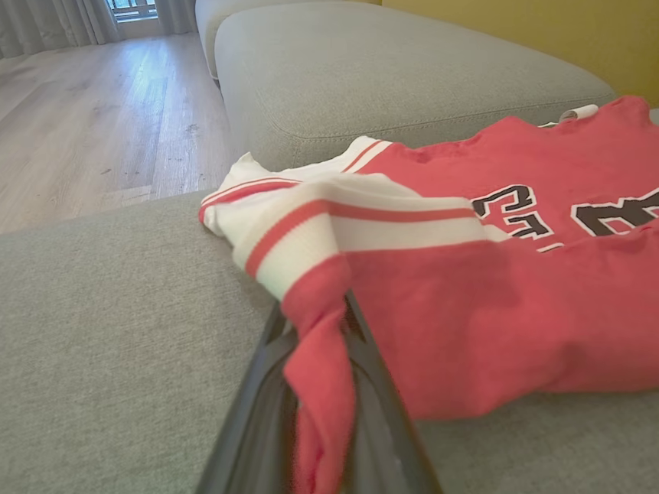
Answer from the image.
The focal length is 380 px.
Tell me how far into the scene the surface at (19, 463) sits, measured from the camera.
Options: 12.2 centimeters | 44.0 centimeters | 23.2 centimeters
12.2 centimeters
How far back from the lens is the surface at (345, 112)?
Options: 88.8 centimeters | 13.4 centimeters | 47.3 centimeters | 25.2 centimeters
47.3 centimeters
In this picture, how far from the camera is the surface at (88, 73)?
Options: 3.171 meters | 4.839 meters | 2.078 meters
2.078 meters
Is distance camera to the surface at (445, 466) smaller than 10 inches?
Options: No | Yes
Yes
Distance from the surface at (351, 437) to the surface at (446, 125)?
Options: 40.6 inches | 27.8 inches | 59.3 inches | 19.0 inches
19.0 inches
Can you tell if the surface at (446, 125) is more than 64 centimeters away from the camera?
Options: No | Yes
No
